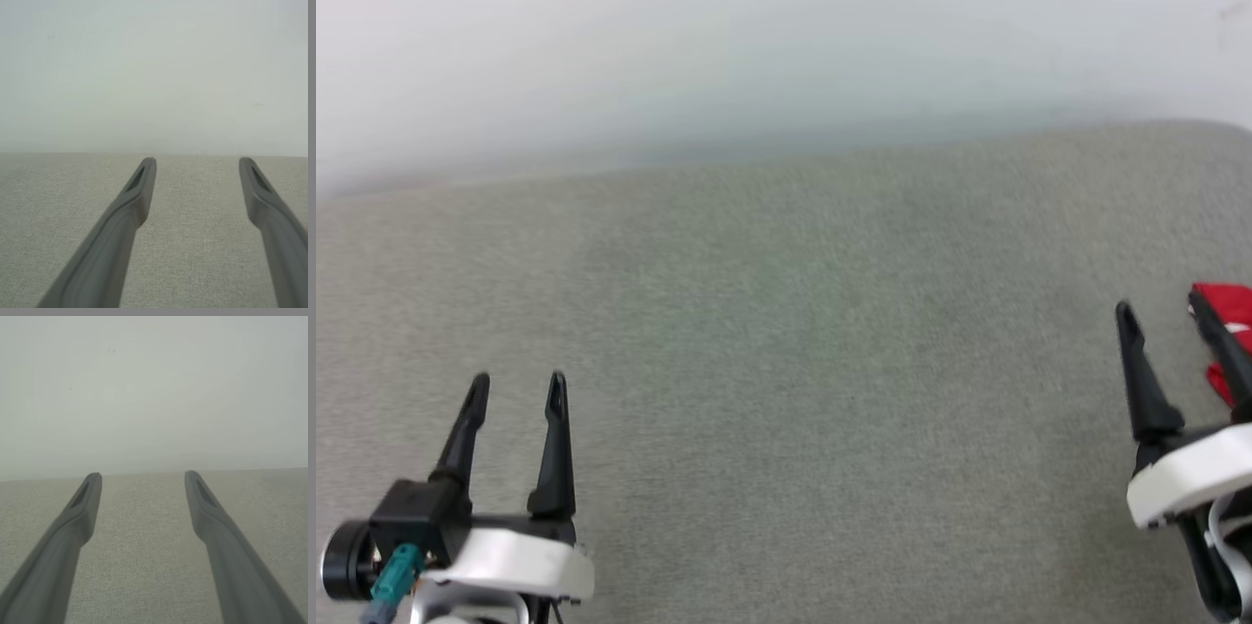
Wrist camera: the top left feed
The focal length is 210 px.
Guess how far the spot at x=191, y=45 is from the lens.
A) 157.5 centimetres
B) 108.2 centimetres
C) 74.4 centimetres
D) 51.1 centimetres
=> D
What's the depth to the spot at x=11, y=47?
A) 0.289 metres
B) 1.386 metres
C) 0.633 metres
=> C
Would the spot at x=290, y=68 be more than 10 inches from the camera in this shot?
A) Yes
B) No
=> A
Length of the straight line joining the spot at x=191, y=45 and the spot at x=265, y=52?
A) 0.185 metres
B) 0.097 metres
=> A
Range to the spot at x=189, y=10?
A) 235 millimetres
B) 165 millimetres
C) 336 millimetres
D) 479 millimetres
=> D
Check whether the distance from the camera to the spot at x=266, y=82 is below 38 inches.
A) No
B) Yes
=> B
